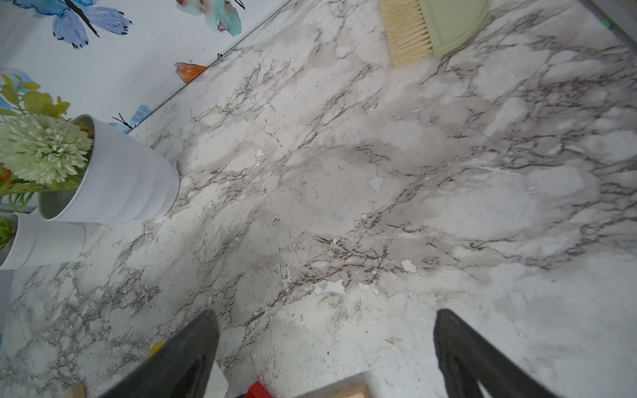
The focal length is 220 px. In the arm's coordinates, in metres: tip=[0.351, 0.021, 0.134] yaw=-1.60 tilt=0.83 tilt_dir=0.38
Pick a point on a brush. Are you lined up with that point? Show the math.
Brush: pixel (407, 33)
Going straight down, the gripper lands at: (375, 294)
Offset right in the image: about 0.051 m
Offset up in the image: about 0.253 m
Image right, in the arm's axes = (cos(yaw), sin(yaw)) = (cos(-1.60), sin(-1.60)) = (-0.029, -1.000)
Image up, in the arm's axes = (-sin(yaw), cos(yaw)) = (1.000, -0.029)
Move = offset right * image right + offset up * image up = 0.051 * (-0.029, -1.000) + 0.253 * (1.000, -0.029) = (0.252, -0.058) m
New position = tip + move = (0.351, 0.021) + (0.252, -0.058) = (0.603, -0.037) m
Length of the move = sqrt(0.252^2 + (-0.058)^2) = 0.259 m
Lined up (within 0.02 m)? 0.259 >= 0.02, so no
